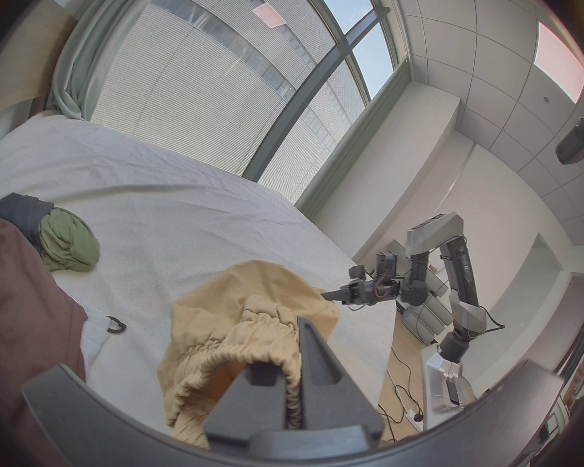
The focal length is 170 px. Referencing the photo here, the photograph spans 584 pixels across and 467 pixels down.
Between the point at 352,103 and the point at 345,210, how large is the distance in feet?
4.34

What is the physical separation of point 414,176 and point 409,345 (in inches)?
79.69

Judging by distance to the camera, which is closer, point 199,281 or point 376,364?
point 199,281

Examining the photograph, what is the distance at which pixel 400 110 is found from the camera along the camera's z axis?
1769 millimetres

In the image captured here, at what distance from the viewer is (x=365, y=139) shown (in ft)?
6.31

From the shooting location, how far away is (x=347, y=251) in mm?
2094

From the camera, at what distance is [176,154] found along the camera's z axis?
834 mm

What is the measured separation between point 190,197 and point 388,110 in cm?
262.5

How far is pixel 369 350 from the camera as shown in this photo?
1.427 ft

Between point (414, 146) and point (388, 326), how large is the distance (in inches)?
84.55

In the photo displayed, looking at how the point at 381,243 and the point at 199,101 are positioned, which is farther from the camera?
the point at 381,243

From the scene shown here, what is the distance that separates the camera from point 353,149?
1906 mm

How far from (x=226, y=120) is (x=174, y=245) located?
3.922 feet

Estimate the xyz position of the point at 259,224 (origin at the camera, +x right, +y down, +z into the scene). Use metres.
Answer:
(-0.142, -0.040, 0.737)

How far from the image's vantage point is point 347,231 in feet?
6.94

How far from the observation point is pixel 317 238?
1140 mm

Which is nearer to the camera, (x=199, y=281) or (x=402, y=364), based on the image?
(x=199, y=281)

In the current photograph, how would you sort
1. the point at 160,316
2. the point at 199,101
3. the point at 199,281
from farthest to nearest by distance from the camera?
the point at 199,101
the point at 199,281
the point at 160,316

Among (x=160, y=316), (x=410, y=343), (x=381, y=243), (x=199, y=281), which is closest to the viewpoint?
(x=160, y=316)

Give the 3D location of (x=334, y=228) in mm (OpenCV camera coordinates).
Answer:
(560, -60, 2201)

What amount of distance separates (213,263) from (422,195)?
2.96 metres

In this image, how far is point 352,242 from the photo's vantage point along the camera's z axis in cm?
208.0

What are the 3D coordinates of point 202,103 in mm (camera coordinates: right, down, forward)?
(-611, -897, 893)
